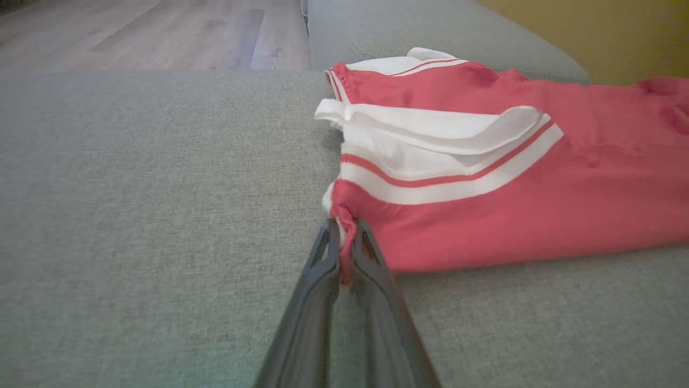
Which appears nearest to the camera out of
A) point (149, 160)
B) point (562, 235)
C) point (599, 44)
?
point (562, 235)

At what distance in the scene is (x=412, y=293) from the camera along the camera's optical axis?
10.6cm

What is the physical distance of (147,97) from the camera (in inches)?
7.70

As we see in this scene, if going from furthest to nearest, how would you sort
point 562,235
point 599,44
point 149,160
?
point 599,44, point 149,160, point 562,235

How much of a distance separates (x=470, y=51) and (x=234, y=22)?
5.192 ft

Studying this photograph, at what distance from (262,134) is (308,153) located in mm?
34

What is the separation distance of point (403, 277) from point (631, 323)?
10.2 centimetres

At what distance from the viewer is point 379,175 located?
0.12 metres

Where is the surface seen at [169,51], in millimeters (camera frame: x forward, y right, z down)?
(1157, -794, -698)

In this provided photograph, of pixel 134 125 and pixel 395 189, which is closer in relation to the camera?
pixel 395 189

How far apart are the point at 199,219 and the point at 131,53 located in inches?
58.39

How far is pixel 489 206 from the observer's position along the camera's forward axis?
129 mm

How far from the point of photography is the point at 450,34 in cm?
48.8

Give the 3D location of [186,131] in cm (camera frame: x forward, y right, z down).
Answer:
(16.5, -10.0, -4.7)

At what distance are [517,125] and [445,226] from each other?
3.33 inches

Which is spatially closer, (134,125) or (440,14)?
(134,125)

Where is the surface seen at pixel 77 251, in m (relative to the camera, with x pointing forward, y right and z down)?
(0.104, -0.111, 0.019)

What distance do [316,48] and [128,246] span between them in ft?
2.69

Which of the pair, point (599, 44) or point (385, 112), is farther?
point (599, 44)

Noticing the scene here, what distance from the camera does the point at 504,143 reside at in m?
0.15

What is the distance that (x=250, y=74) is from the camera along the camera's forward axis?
0.811 ft

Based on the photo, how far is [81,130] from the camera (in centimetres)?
15.9

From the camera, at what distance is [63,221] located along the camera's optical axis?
113 millimetres
